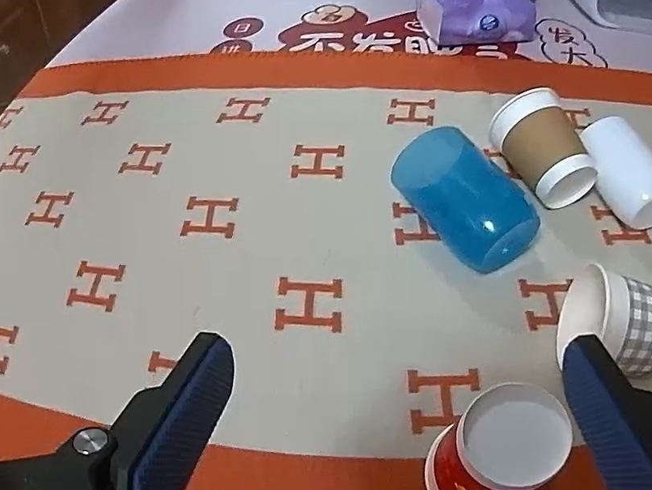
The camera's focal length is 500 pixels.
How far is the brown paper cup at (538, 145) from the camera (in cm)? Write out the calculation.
Real size ≈ 10.4 cm
Edges: (513, 98), (570, 203)
Size in pixels = √((570 - 513)² + (203 - 98)²) = 119 px
Depth = focal length × real size / size in pixels = 500 × 10.4 / 119 = 43.7 cm
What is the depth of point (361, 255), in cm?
37.8
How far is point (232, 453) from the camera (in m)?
0.264
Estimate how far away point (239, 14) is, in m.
0.677
